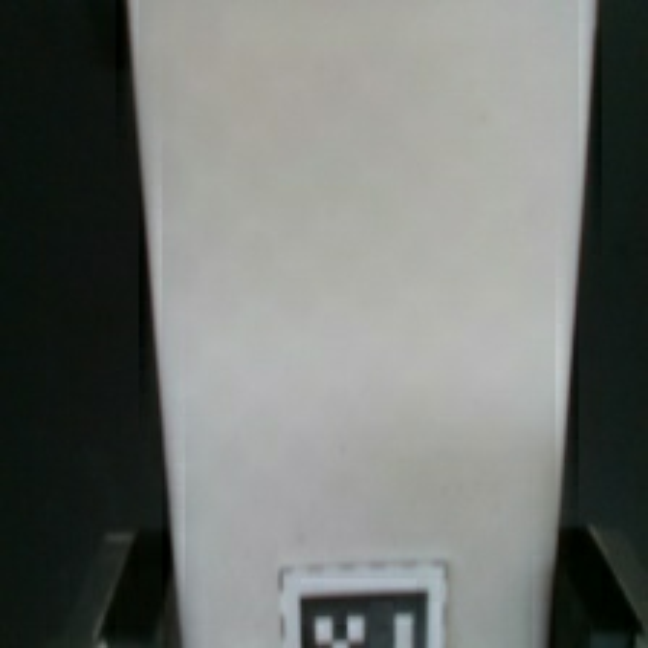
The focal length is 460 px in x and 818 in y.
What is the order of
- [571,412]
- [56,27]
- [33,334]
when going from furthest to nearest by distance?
[571,412] > [33,334] > [56,27]

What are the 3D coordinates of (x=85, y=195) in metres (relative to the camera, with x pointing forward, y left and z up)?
(0.220, 0.117, 0.033)

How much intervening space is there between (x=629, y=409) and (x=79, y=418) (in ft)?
0.98

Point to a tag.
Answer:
(368, 608)

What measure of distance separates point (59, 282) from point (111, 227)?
0.03 meters

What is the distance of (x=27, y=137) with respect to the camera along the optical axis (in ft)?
0.70

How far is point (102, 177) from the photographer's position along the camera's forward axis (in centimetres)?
21.9

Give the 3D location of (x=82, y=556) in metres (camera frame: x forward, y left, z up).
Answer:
(0.253, 0.136, -0.074)

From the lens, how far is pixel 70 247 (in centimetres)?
22.4

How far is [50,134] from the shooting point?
0.21m

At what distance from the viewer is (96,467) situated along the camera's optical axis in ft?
0.80

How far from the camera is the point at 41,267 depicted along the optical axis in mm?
225

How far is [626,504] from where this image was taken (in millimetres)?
268

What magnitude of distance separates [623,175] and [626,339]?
0.05 meters

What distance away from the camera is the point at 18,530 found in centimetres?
24.8

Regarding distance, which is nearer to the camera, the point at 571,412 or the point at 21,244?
the point at 21,244
